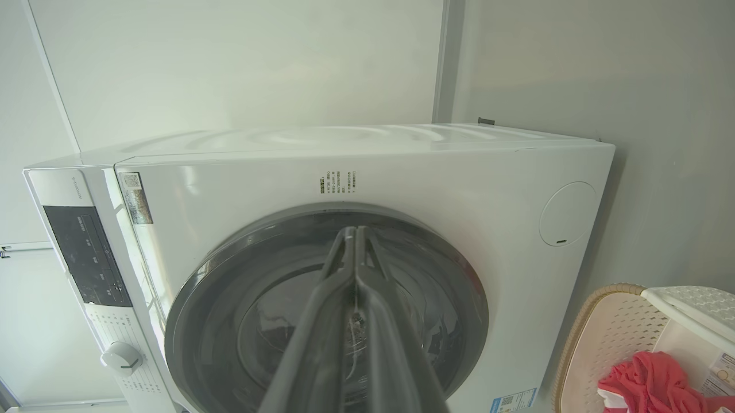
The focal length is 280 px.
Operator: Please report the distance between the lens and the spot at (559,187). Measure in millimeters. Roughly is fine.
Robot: The camera is 322 mm from the spot at (559,187).
